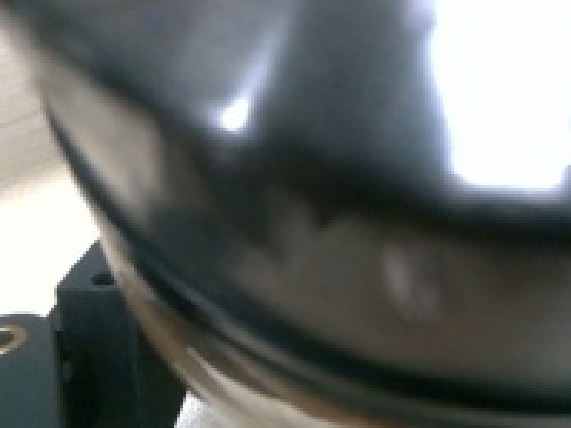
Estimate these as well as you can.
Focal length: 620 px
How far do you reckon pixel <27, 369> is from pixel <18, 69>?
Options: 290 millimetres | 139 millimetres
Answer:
139 millimetres
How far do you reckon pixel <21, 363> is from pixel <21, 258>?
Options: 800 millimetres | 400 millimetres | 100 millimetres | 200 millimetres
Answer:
100 millimetres
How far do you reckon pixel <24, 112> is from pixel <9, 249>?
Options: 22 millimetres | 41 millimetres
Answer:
41 millimetres
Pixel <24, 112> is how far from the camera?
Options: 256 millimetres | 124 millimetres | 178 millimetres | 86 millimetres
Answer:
178 millimetres
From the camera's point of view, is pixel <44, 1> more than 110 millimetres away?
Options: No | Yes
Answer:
Yes
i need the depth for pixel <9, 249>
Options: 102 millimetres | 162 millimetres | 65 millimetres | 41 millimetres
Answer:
162 millimetres
